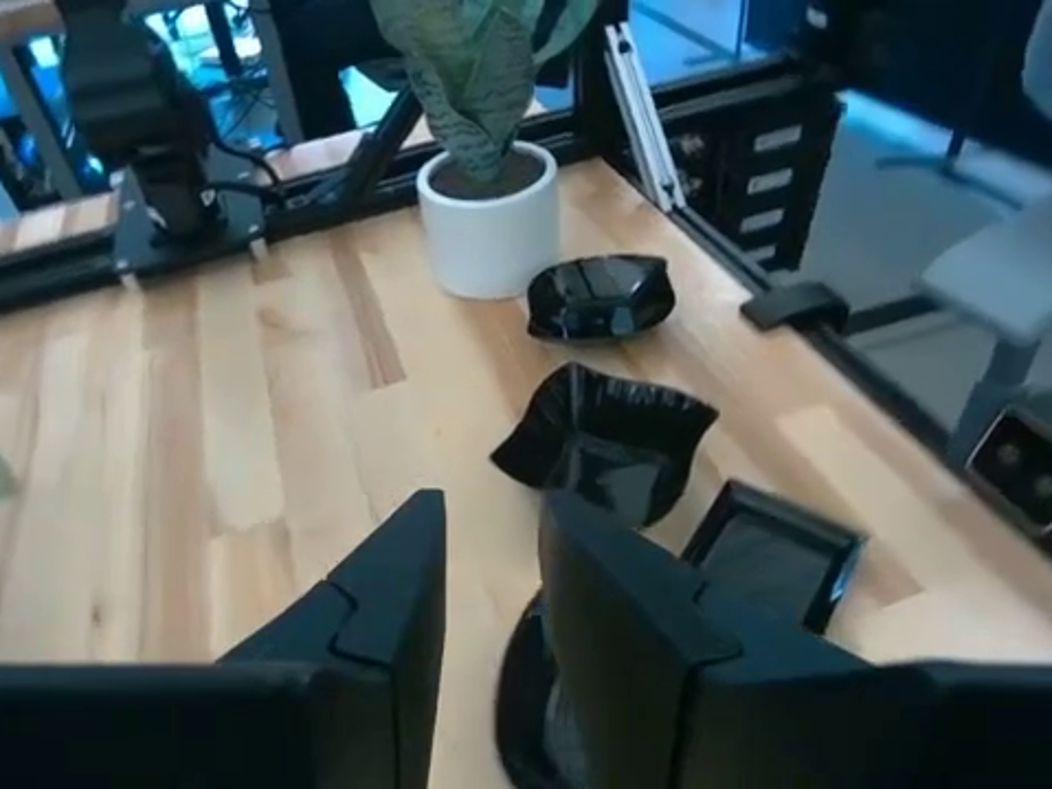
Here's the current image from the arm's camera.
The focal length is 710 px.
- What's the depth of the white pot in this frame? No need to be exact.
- 18in
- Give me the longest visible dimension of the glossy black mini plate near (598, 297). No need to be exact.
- 3in
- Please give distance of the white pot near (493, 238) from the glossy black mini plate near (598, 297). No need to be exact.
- 3in
